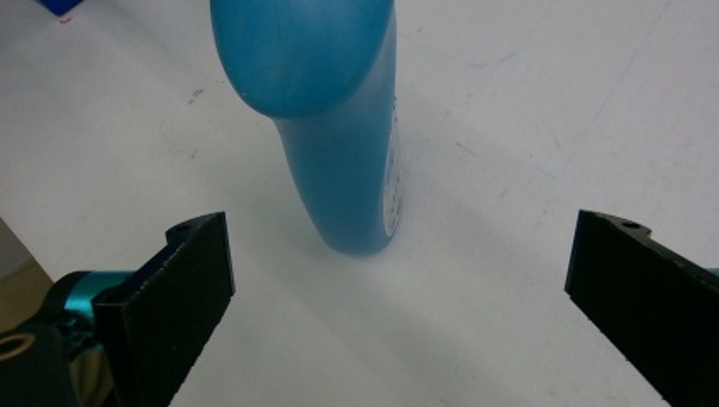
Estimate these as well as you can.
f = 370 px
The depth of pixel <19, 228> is 26.3 cm.
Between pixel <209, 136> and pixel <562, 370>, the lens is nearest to pixel <562, 370>.
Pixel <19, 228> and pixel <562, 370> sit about 36.3 cm from each other.
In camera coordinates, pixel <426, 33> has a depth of 29.7 cm.
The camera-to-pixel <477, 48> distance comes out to 28.4 cm.
